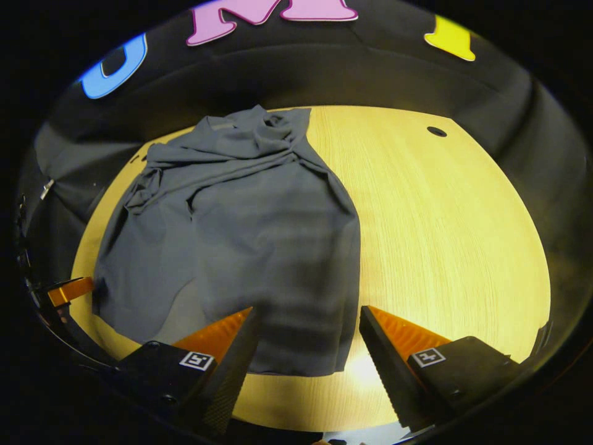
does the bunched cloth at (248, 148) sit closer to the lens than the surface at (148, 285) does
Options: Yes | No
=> No
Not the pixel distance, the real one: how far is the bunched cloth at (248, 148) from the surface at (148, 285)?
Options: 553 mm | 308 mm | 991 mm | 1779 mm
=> 308 mm
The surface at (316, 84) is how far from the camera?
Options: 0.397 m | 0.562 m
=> 0.397 m
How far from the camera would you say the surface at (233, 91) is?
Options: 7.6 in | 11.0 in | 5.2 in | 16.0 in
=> 16.0 in
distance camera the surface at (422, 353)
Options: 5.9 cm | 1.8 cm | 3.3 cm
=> 5.9 cm
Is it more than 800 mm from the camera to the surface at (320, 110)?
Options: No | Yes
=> No
